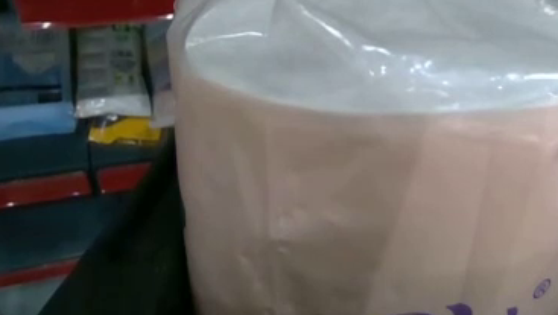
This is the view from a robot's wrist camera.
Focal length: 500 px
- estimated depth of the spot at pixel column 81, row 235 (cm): 109.4
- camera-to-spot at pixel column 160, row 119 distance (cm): 74.0
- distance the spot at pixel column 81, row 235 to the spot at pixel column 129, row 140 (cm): 43.4
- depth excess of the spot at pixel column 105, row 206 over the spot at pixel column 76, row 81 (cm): 37.8
